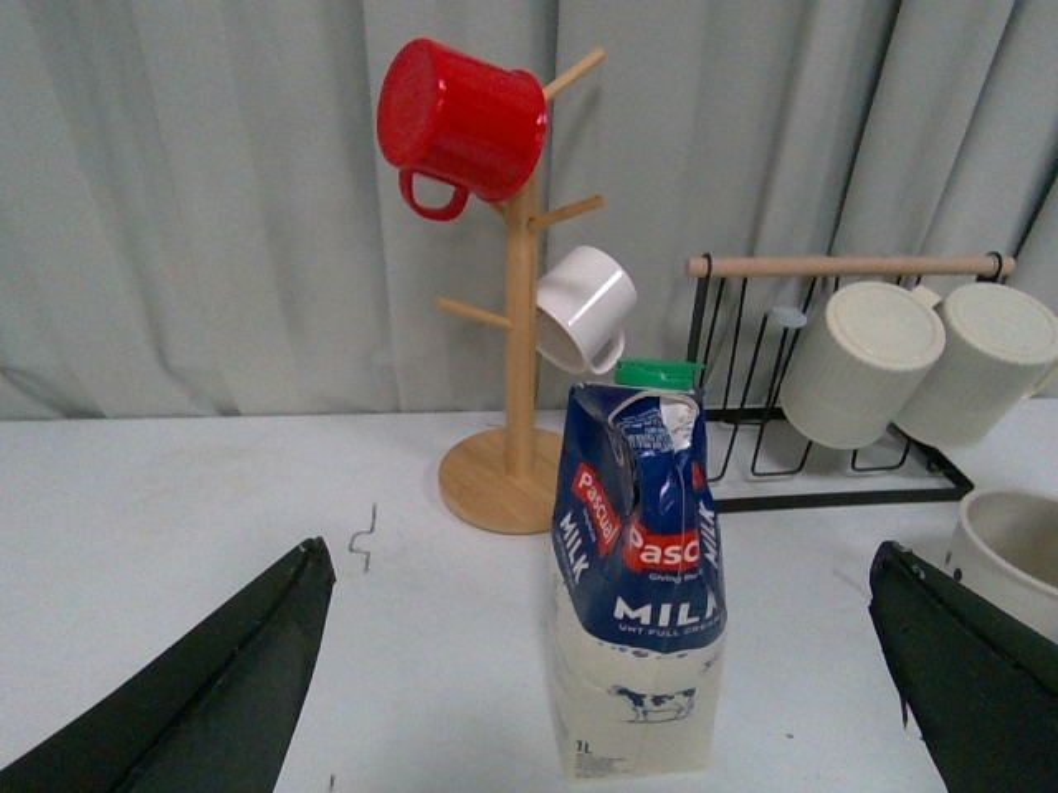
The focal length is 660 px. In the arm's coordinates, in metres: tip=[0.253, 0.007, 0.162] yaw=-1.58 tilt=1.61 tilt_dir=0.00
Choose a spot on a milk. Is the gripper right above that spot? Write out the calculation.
Milk: pixel (637, 579)
Going straight down, the gripper lands: below the image
Gap right in the image ≈ 0.033 m
Gap up in the image ≈ 0.101 m
Image right, in the arm's axes = (cos(yaw), sin(yaw)) = (cos(-1.58), sin(-1.58)) = (-0.009, -1.000)
Image up, in the arm's axes = (-sin(yaw), cos(yaw)) = (1.000, -0.009)
Move = gap right * image right + gap up * image up = 0.033 * (-0.009, -1.000) + 0.101 * (1.000, -0.009) = (0.101, -0.034) m
Goal = tip + move = (0.253, 0.007) + (0.101, -0.034) = (0.354, -0.027) m
Length of the move = sqrt(0.101^2 + (-0.034)^2) = 0.107 m
Lined up (within 0.02 m)? 0.107 >= 0.02, so no
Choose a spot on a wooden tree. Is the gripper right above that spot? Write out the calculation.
Wooden tree: pixel (521, 331)
Going straight down, the gripper lands: below the image
Gap right in the image ≈ -0.011 m
Gap up in the image ≈ 0.335 m
Image right, in the arm's axes = (cos(yaw), sin(yaw)) = (cos(-1.58), sin(-1.58)) = (-0.009, -1.000)
Image up, in the arm's axes = (-sin(yaw), cos(yaw)) = (1.000, -0.009)
Move = gap right * image right + gap up * image up = -0.011 * (-0.009, -1.000) + 0.335 * (1.000, -0.009) = (0.335, 0.008) m
Goal = tip + move = (0.253, 0.007) + (0.335, 0.008) = (0.588, 0.015) m
Length of the move = sqrt(0.335^2 + 0.008^2) = 0.335 m
Lined up (within 0.02 m)? 0.335 >= 0.02, so no
